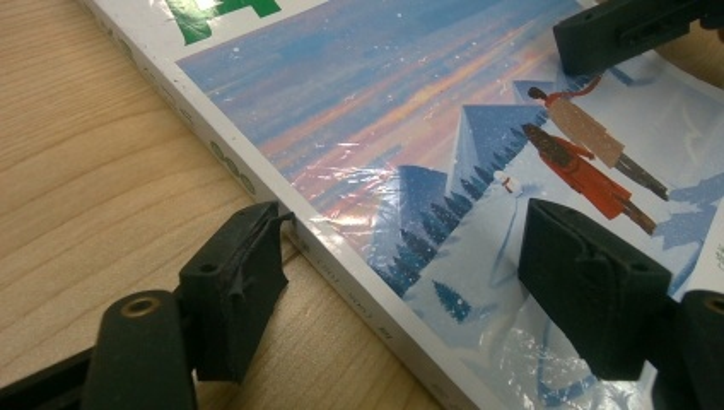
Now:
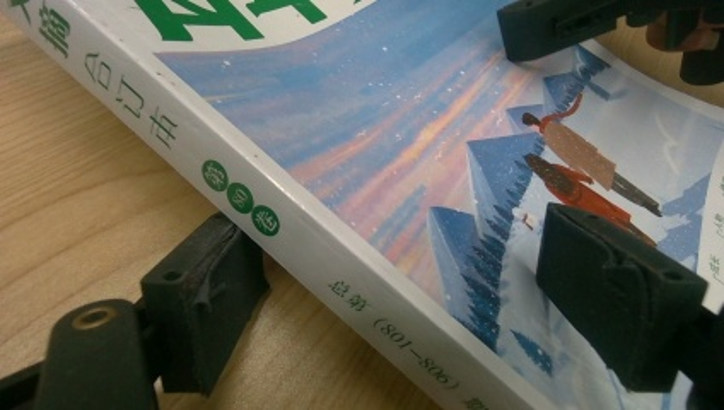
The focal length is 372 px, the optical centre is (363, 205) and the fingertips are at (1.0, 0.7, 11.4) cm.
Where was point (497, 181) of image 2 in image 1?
[486, 145]
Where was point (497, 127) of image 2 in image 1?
[500, 95]
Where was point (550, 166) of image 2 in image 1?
[549, 138]
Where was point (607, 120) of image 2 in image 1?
[624, 105]
